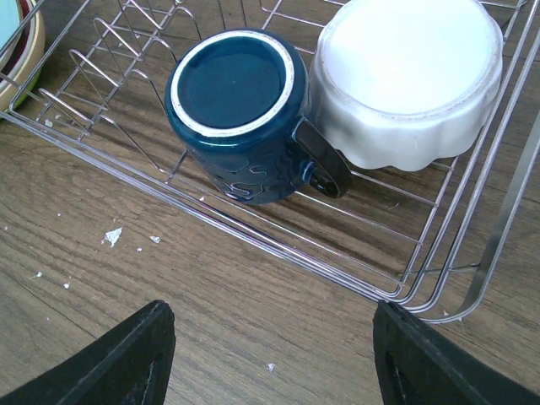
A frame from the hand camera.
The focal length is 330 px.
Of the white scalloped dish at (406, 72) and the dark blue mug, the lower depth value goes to the dark blue mug.
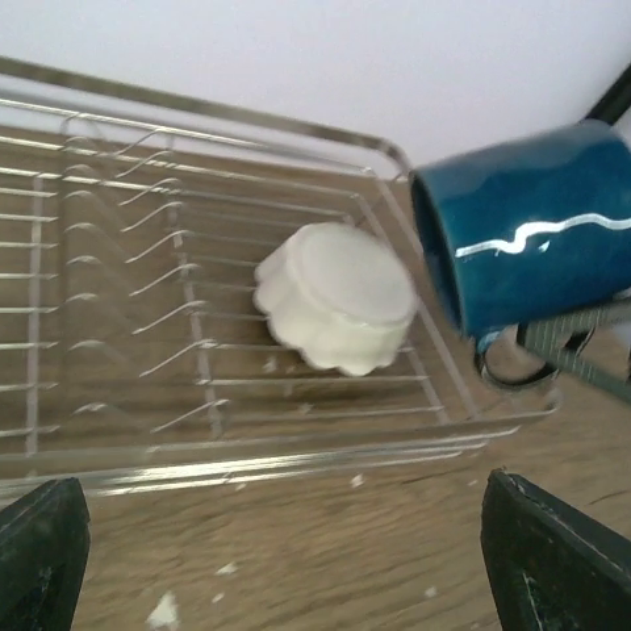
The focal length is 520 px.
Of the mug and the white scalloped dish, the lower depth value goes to the mug.
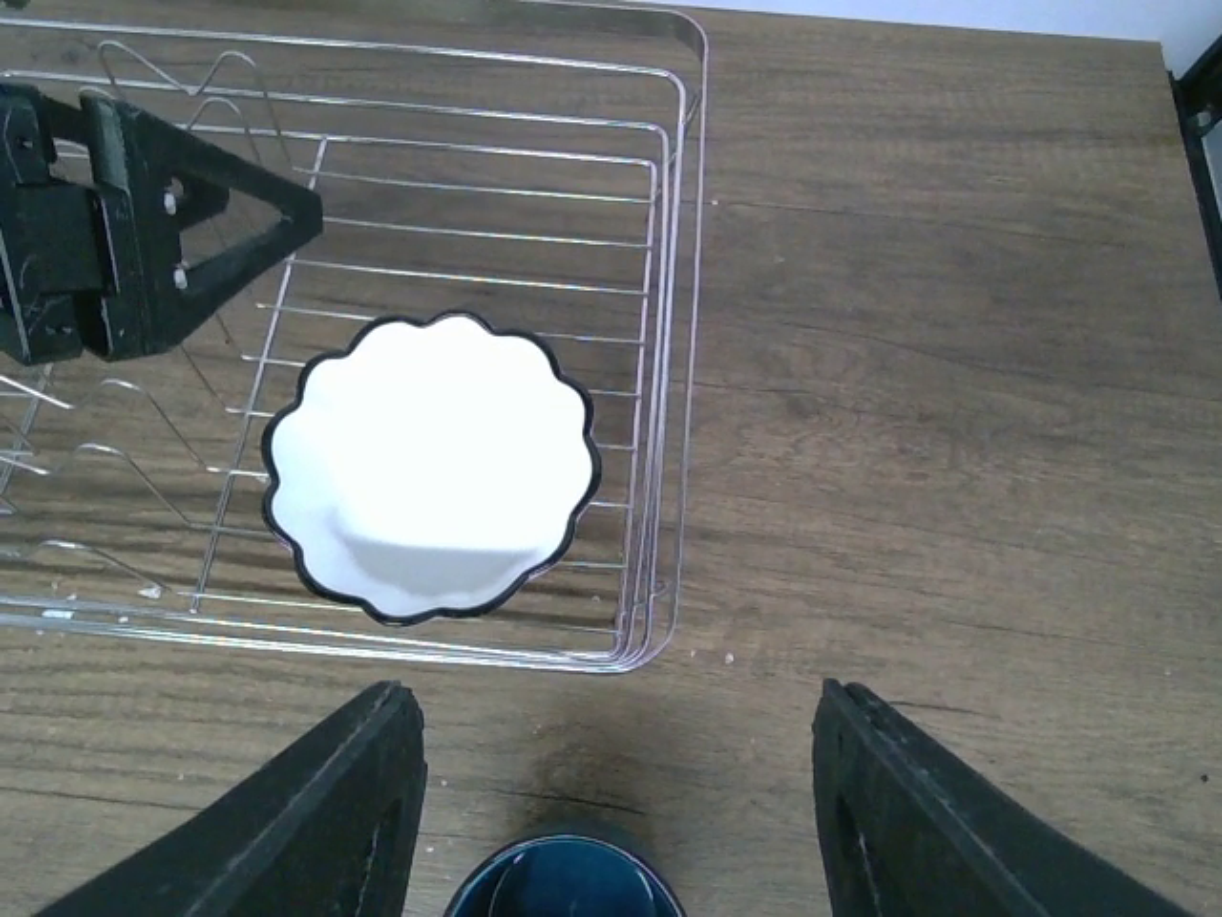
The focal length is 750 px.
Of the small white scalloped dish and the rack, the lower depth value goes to the small white scalloped dish.
